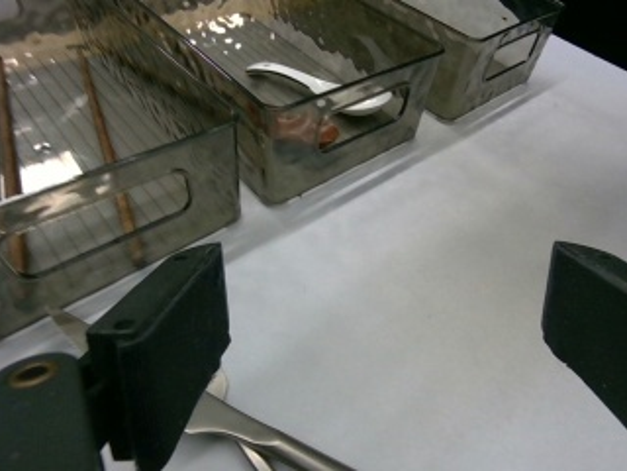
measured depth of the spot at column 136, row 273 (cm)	24.4
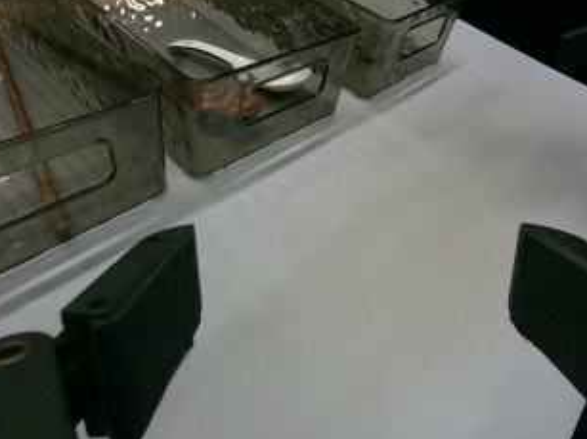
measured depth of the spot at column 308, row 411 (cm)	20.0
